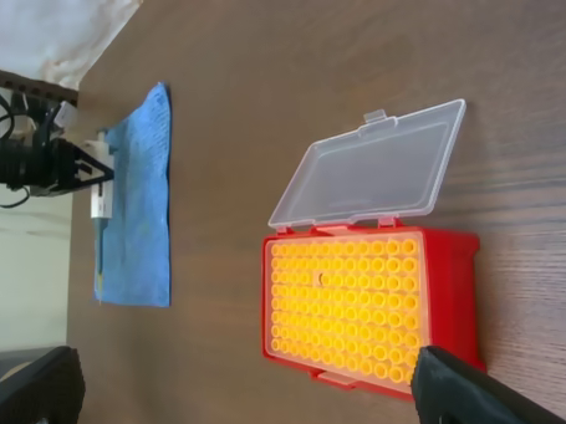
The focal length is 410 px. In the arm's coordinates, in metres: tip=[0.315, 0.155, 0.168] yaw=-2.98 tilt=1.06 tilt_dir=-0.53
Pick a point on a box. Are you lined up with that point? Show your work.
Box: at (367, 305)
Going straight down, the gripper lands at: (536, 314)
Offset right in the picture ≈ -0.061 m
Offset up in the picture ≈ 0.002 m
Picture right, in the arm's axes = (cos(yaw), sin(yaw)) = (cos(-2.98), sin(-2.98)) = (-0.987, -0.161)
Picture up, in the arm's axes = (-sin(yaw), cos(yaw)) = (0.161, -0.987)
Move = offset right × picture right + offset up × picture up = -0.061 × (-0.987, -0.161) + 0.002 × (0.161, -0.987) = (0.061, 0.008) m
Goal = tip + move = (0.315, 0.155) + (0.061, 0.008) = (0.376, 0.163) m
Distance to move = √(0.061² + 0.008²) = 0.062 m
Lined up (within 0.02 m)? 0.062 ≥ 0.02, so no
